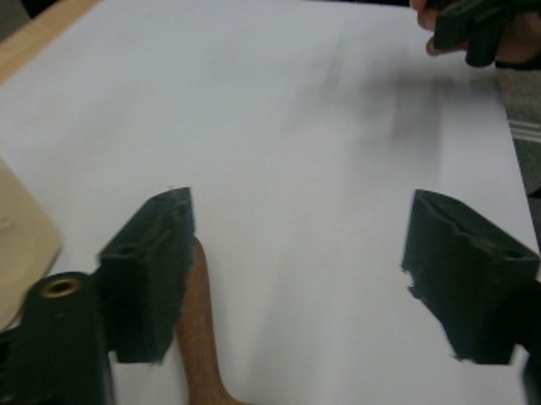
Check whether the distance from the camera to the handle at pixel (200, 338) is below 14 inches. yes
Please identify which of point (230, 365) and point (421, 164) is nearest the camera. point (230, 365)
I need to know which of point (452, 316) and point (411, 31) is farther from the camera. point (411, 31)
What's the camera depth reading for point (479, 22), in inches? 8.8 inches
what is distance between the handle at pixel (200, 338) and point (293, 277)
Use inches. 2.7 inches
